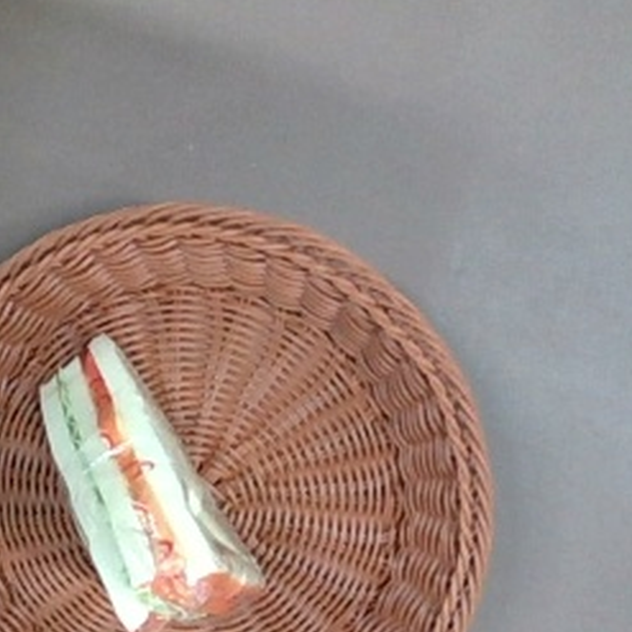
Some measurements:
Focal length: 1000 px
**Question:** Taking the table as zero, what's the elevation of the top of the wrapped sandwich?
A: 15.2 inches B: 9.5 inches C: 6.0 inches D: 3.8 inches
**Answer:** D

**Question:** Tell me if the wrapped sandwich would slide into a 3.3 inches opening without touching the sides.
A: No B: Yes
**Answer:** B

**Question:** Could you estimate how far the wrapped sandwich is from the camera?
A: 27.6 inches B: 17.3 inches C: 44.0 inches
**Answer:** B

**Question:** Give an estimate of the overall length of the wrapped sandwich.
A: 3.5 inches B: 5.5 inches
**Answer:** B

